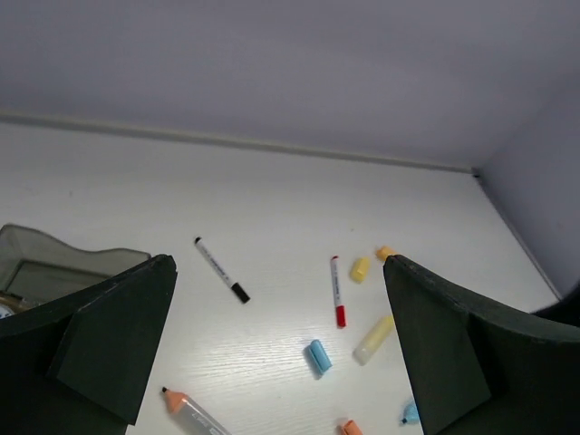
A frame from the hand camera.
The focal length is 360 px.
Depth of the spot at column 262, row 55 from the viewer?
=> 60.7 cm
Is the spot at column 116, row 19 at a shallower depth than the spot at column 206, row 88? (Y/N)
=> Y
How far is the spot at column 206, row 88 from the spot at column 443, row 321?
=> 63.4 cm
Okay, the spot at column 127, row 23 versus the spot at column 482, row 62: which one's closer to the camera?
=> the spot at column 127, row 23
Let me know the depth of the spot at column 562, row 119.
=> 81.6 cm
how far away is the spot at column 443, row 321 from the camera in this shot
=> 9.4 cm
